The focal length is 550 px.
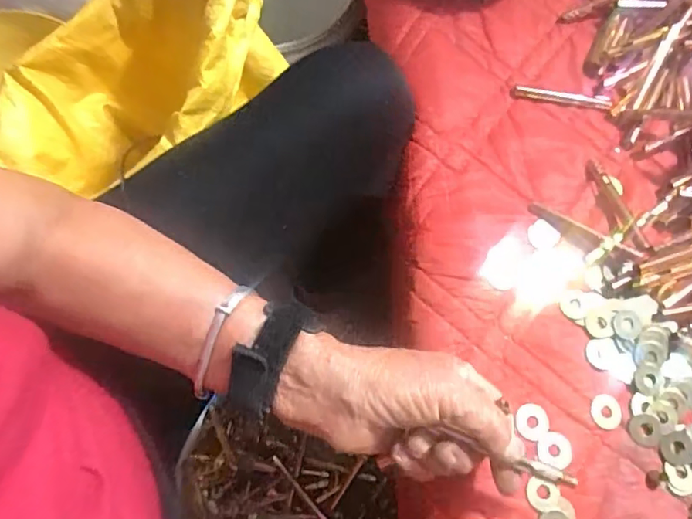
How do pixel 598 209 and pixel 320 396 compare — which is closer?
pixel 320 396

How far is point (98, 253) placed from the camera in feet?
1.08

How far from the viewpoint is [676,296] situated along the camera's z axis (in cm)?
40.2

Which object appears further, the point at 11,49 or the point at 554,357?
the point at 11,49

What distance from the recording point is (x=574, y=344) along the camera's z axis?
1.292ft

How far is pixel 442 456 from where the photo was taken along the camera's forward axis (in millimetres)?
320

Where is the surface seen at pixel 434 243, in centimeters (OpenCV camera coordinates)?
(7.0, -1.3, 42.2)

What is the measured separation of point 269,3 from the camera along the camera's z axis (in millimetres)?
1034

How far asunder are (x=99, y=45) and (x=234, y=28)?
0.20m

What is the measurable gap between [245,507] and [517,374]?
1.374 feet

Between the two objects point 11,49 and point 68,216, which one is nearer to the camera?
point 68,216

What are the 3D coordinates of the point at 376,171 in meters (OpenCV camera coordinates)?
(0.026, -0.073, 0.446)

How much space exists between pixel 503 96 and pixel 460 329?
0.22 meters

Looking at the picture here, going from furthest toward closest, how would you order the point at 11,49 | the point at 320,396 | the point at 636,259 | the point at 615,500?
the point at 11,49, the point at 636,259, the point at 615,500, the point at 320,396

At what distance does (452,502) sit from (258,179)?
0.28m

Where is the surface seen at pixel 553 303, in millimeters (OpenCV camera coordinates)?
(156, 33, 403)

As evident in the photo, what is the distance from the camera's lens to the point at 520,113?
18.42 inches

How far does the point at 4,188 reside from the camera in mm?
330

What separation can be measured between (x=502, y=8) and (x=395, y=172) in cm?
21.6

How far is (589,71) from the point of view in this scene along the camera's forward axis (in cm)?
47.1

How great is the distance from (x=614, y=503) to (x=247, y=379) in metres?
0.25

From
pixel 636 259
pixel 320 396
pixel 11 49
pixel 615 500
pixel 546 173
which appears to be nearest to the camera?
pixel 320 396

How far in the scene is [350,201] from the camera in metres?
0.46
